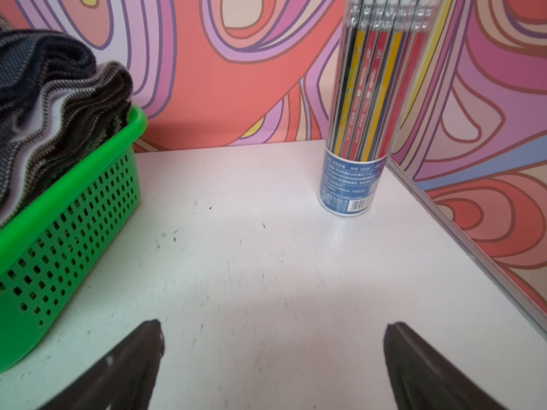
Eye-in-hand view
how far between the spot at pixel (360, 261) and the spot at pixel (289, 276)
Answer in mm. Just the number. 76
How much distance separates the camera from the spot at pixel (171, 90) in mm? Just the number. 373
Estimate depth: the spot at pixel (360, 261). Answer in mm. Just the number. 233
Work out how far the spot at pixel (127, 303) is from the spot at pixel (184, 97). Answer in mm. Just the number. 304
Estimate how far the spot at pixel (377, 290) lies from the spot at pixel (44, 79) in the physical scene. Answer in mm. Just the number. 303
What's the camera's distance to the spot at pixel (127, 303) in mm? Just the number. 199
